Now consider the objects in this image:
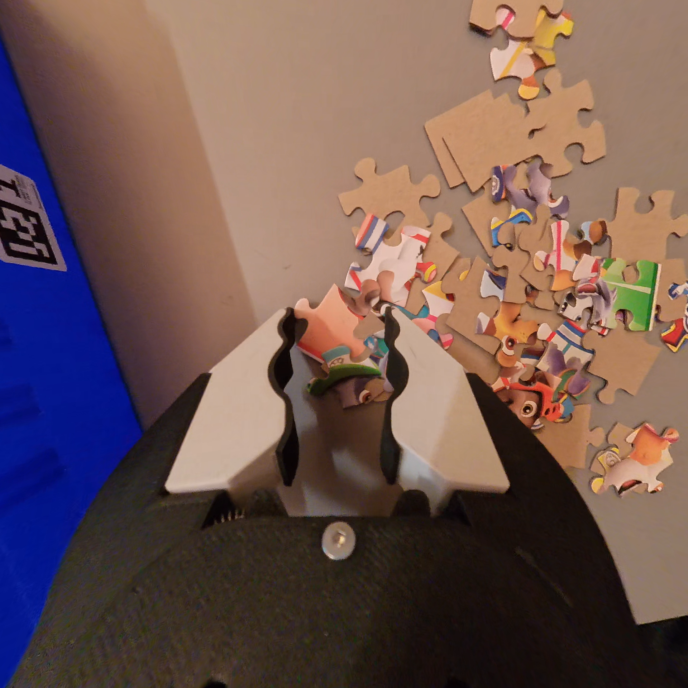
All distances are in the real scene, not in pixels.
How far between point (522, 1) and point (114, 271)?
0.239 meters

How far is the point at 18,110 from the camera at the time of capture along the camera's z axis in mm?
128

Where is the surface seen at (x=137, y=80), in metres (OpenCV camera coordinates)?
(-0.097, -0.124, 0.136)

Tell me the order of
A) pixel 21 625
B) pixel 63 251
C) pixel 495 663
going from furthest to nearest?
pixel 63 251 > pixel 21 625 > pixel 495 663

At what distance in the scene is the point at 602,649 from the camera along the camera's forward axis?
0.041 metres

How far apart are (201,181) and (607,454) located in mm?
273

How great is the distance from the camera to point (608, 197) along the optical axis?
0.511 ft

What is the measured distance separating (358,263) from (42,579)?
16.4 cm

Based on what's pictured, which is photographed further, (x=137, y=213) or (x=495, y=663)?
(x=137, y=213)

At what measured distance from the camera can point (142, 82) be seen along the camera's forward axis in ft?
0.447

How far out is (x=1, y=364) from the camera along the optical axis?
9.2 centimetres

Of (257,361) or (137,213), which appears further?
(137,213)

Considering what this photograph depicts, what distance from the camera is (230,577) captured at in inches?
1.80

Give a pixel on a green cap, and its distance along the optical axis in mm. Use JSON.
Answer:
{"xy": [342, 376], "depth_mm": 155}

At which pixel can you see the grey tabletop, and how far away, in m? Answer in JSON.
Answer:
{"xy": [297, 111], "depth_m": 0.142}

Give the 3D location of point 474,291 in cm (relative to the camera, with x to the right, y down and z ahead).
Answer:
(6.9, -2.8, 15.2)

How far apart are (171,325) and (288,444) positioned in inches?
4.53

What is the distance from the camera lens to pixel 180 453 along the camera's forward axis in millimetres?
69

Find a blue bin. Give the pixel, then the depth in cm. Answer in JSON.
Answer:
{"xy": [48, 335], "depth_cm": 11.2}

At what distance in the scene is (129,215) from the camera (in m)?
0.143
